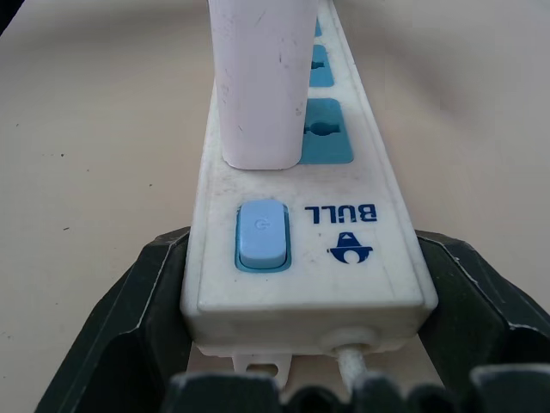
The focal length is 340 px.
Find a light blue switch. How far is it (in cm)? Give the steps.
Location: (262, 235)
Edges: (238, 236), (286, 233)
Size in the image = sqrt((286 - 238)**2 + (236 - 233)**2) = 48 px
Real size ~ 1.1 cm
Depth = focal length * real size / size in the image = 340 * 1.1 / 48 = 7.8 cm
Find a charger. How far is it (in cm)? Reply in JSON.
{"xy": [259, 77], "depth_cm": 7.5}
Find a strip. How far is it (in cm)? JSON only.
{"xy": [361, 275], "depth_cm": 7.4}
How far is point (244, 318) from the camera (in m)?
0.071
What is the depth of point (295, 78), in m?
0.077
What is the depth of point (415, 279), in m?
0.073
